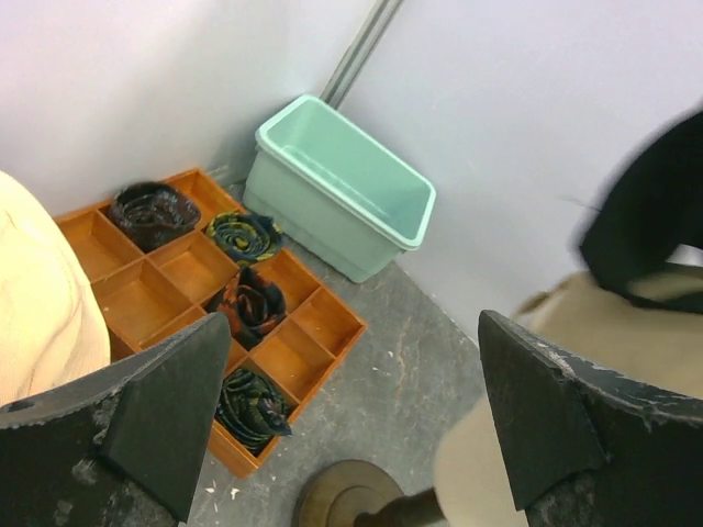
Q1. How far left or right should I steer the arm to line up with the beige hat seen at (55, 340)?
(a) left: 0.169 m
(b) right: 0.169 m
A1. (a)

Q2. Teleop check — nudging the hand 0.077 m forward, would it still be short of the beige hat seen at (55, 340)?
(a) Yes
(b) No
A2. (b)

